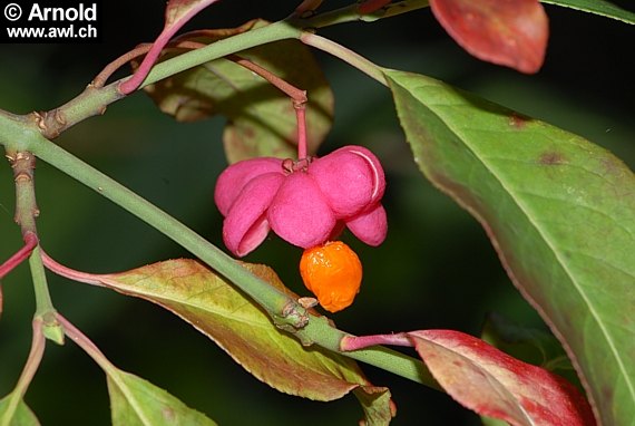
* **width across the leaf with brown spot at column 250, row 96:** 0.020 m.
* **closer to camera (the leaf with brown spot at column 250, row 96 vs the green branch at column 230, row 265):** The green branch.
